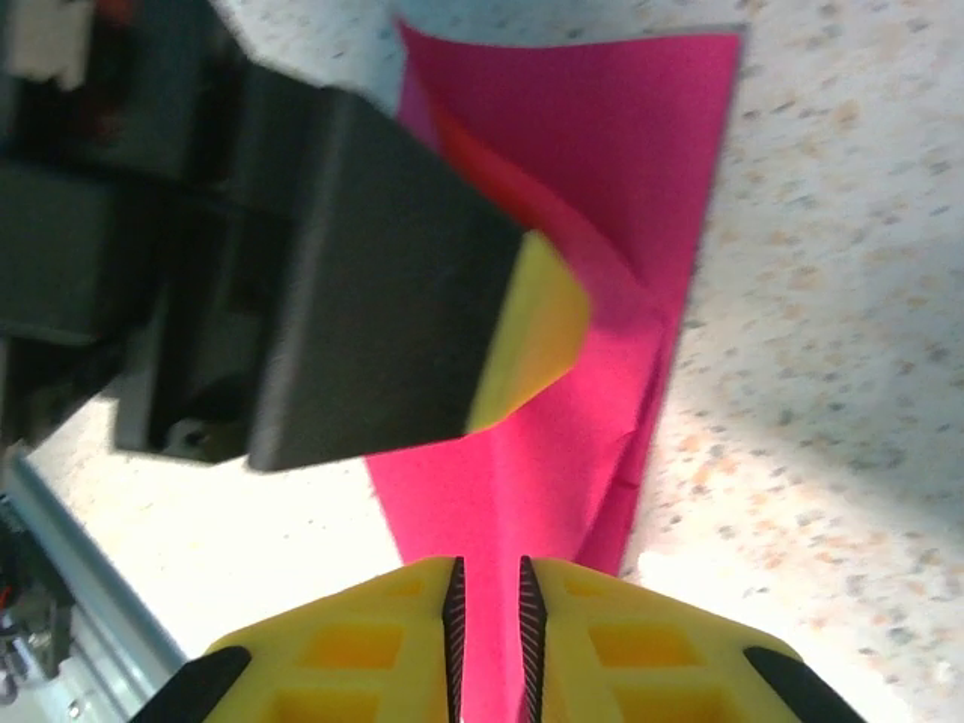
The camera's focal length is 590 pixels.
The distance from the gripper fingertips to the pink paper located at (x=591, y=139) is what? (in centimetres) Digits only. 9.9
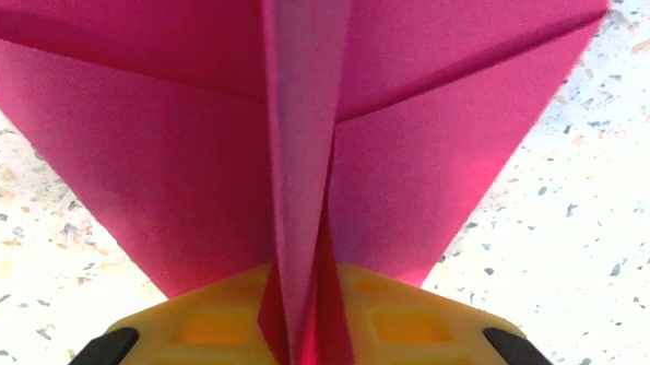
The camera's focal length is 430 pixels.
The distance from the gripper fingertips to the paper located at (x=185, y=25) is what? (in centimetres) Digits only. 5.9
